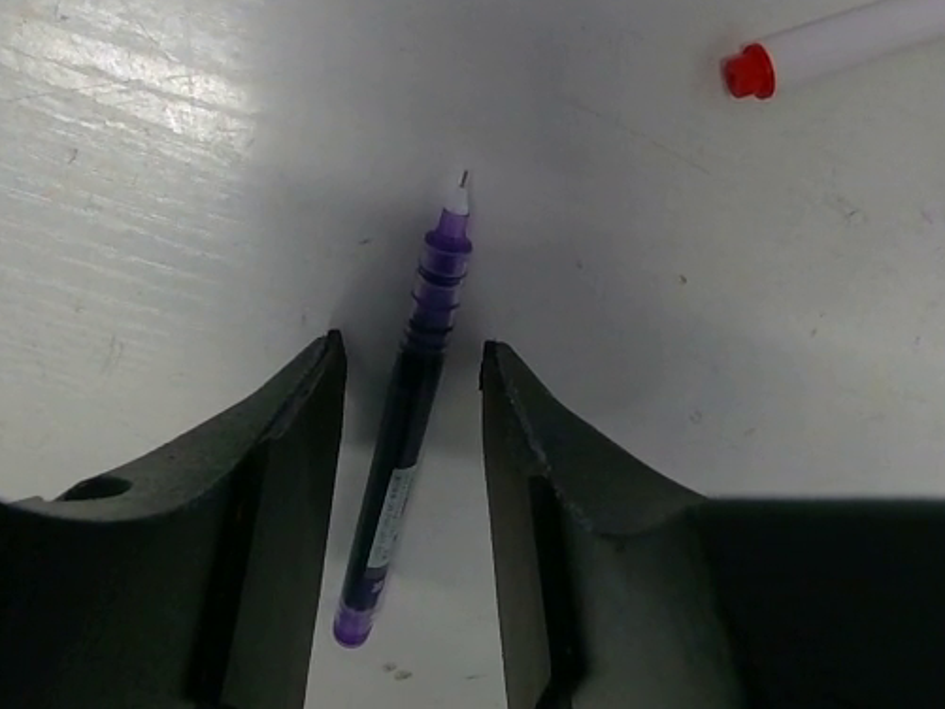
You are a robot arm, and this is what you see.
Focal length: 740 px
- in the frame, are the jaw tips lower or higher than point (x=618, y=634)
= higher
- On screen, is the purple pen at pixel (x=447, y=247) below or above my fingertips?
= above
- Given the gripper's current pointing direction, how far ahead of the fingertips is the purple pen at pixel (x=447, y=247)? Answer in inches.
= 0.4
